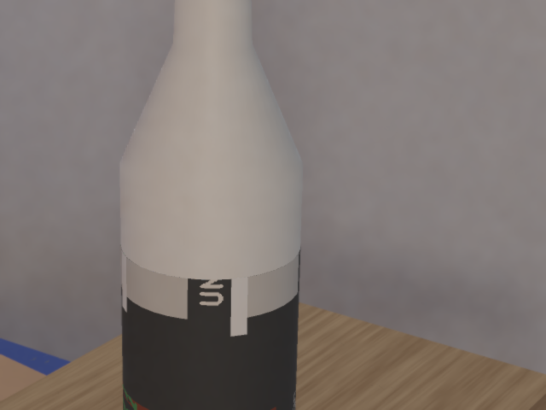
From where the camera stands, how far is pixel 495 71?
1233 mm

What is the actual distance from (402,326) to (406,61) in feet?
0.816

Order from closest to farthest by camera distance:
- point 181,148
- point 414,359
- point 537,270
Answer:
point 181,148, point 414,359, point 537,270

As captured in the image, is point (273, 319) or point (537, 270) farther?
point (537, 270)

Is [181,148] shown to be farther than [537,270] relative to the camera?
No

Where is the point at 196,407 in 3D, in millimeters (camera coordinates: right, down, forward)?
(-32, 83, 614)

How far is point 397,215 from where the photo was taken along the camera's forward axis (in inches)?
52.20

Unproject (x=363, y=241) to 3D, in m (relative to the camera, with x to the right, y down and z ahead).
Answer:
(0.083, 0.033, 1.354)

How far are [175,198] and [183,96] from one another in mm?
40

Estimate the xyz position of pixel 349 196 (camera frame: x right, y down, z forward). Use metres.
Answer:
(0.069, -0.008, 1.348)

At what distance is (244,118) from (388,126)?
728 mm

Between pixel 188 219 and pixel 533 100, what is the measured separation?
2.261 ft

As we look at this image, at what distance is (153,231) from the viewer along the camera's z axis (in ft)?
1.950

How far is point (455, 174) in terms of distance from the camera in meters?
1.282

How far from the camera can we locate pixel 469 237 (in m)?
1.292

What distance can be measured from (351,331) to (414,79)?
427 mm

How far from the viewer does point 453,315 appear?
1.325 m

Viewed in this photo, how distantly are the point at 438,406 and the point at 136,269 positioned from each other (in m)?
0.266

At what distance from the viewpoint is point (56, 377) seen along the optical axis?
2.738 ft

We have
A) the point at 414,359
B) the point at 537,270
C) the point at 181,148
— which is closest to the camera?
the point at 181,148

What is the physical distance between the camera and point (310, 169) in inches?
53.65

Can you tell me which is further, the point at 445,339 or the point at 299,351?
the point at 445,339

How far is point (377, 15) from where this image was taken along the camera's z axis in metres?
1.278
